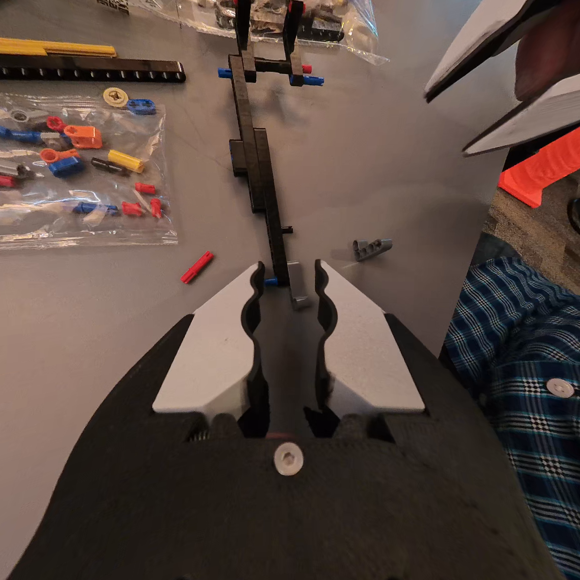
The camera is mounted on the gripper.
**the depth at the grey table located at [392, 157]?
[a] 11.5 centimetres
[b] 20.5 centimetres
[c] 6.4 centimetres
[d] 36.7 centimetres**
b

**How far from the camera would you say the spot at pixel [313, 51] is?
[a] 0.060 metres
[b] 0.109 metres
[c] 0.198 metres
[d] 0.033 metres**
c

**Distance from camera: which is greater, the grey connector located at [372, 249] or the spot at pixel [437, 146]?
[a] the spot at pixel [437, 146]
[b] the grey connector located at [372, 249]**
a

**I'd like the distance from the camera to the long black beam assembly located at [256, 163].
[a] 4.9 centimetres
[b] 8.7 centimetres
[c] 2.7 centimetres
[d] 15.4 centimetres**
d

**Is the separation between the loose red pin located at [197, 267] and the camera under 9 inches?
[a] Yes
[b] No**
a

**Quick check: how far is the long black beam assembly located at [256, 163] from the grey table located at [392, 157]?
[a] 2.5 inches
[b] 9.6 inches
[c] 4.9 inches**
c

